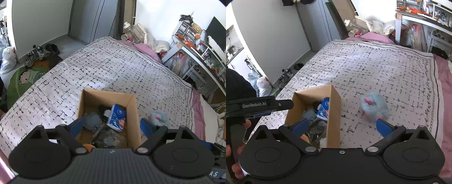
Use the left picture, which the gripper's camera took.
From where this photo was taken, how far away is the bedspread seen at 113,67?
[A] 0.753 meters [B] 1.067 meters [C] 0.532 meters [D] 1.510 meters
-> C
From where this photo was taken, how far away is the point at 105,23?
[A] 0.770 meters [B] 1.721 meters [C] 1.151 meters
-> C
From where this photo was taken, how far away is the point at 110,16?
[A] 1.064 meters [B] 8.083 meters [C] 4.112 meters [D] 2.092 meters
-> A
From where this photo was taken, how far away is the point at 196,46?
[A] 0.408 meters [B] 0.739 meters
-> B
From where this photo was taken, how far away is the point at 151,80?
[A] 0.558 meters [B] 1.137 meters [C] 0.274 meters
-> A
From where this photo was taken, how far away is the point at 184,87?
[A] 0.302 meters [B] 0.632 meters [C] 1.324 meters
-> B
